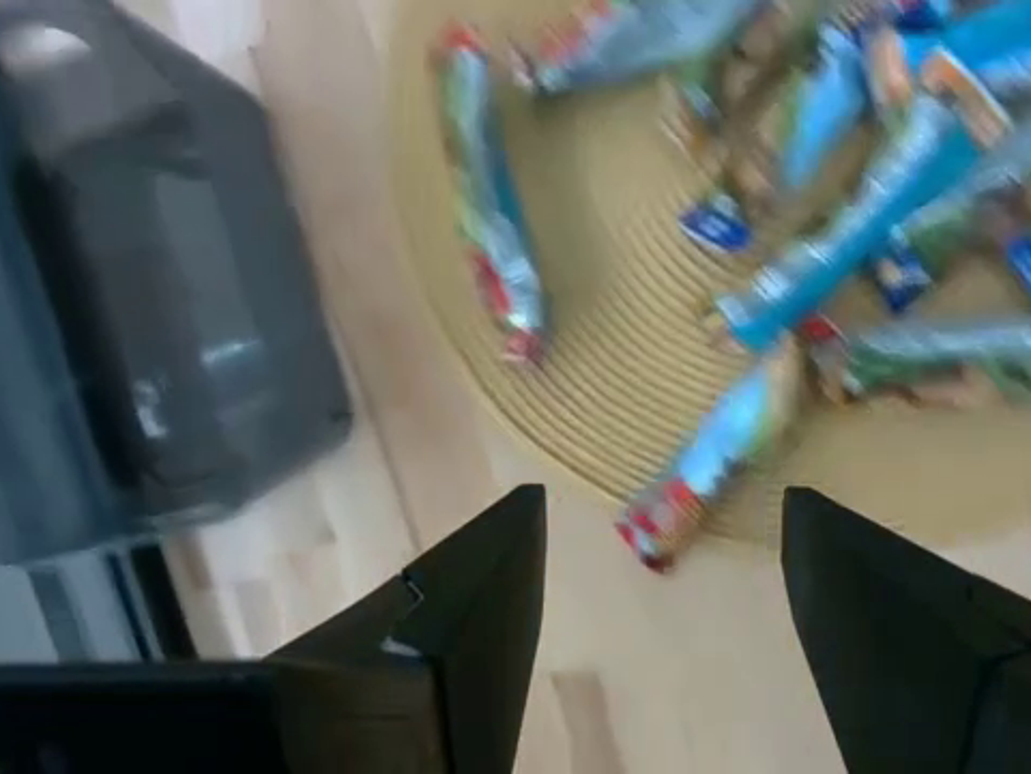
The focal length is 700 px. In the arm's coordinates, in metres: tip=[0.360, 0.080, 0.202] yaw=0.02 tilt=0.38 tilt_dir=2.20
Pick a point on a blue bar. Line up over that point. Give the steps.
Blue bar: pixel (714, 450)
Going straight down, the gripper lands at: (725, 424)
Gap right in the image ~ -0.004 m
Gap up in the image ~ -0.010 m
Image right, in the arm's axes = (cos(yaw), sin(yaw)) = (cos(0.02), sin(0.02)) = (1.000, 0.020)
Image up, in the arm's axes = (-sin(yaw), cos(yaw)) = (-0.020, 1.000)
Move = gap right * image right + gap up * image up = -0.004 * (1.000, 0.020) + (-0.010) * (-0.020, 1.000) = (-0.004, -0.010) m
Goal = tip + move = (0.360, 0.080) + (-0.004, -0.010) = (0.356, 0.070) m
Distance to move = sqrt((-0.004)**2 + (-0.010)**2) = 0.011 m
Lined up before moving (within 0.02 m)? 0.011 < 0.02, so yes
